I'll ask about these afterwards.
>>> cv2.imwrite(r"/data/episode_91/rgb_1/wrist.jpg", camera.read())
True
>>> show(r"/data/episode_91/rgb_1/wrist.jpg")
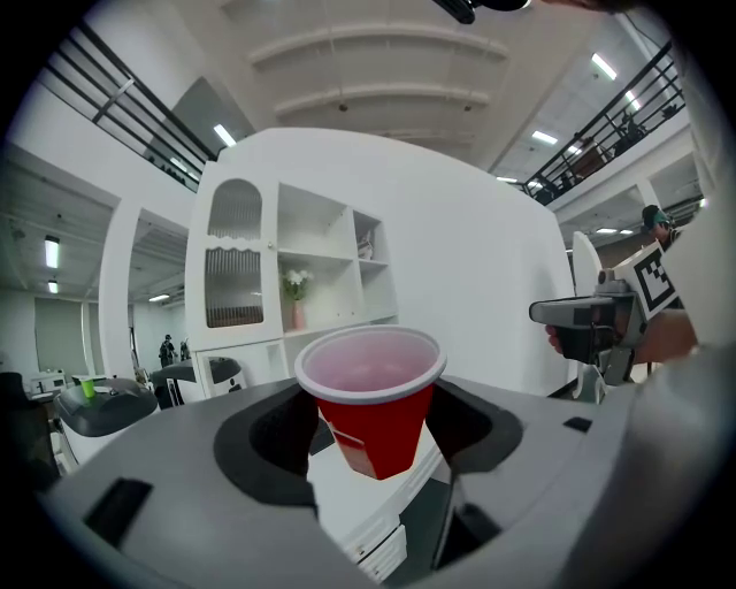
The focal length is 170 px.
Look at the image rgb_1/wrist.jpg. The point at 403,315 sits 110.1 centimetres from the camera.
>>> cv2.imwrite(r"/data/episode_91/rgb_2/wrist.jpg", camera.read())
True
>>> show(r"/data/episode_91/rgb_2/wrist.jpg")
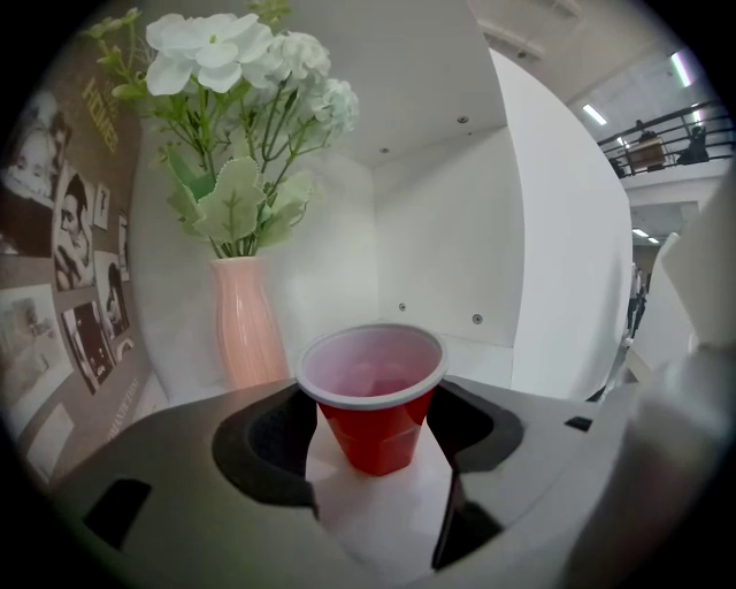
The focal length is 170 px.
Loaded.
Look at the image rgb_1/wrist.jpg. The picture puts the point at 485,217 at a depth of 120.3 centimetres.
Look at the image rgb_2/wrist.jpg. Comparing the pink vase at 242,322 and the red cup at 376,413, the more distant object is the pink vase.
